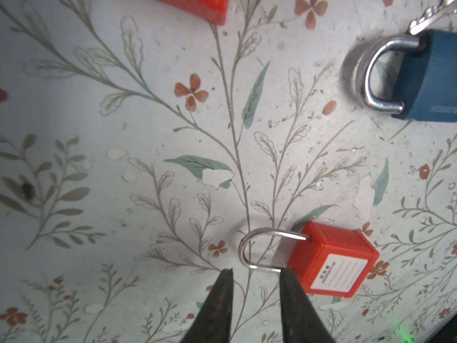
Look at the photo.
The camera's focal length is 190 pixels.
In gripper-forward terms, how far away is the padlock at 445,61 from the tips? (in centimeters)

About 3.6 centimeters.

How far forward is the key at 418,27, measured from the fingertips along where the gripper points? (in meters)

About 0.049 meters.

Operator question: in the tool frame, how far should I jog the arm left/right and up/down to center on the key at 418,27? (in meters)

Right 0.080 meters, up 0.103 meters.

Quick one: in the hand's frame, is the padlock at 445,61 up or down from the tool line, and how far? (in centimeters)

Up 9.0 centimeters.

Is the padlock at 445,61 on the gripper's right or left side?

Right.

